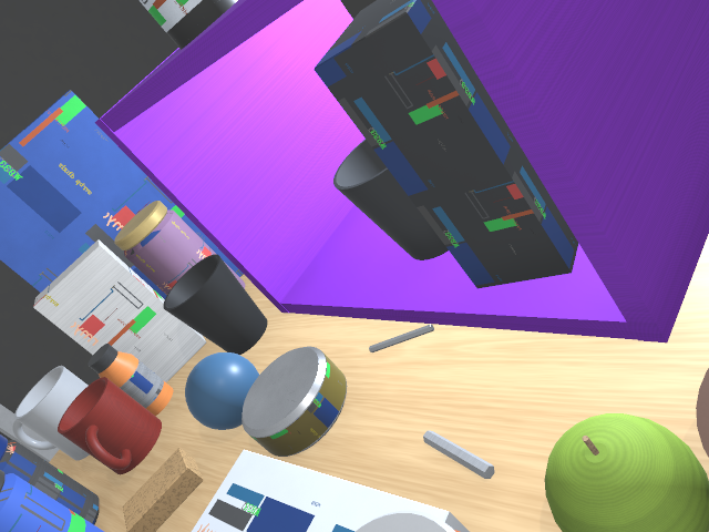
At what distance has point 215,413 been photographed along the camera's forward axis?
0.480 m

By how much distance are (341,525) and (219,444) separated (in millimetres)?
217

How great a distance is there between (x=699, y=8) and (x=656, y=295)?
179mm

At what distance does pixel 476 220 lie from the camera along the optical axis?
378 millimetres

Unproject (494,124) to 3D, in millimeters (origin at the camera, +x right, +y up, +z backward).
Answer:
(80, 81, -340)

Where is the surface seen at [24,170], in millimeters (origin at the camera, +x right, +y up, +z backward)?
(-371, 108, -648)

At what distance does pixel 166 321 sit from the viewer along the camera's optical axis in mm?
667

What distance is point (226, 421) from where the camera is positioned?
0.486 meters

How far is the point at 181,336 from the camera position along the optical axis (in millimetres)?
678

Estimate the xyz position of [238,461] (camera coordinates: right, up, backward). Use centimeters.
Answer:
(-8.7, -14.6, -43.6)

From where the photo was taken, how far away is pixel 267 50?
1.994ft

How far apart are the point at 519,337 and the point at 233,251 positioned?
301 millimetres

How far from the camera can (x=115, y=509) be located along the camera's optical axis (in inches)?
21.56

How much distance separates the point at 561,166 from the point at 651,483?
13.4cm

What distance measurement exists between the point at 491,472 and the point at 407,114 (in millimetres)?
206

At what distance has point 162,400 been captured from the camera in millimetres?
637

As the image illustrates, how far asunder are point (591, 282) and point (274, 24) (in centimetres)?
42.8

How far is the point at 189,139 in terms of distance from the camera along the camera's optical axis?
552 millimetres
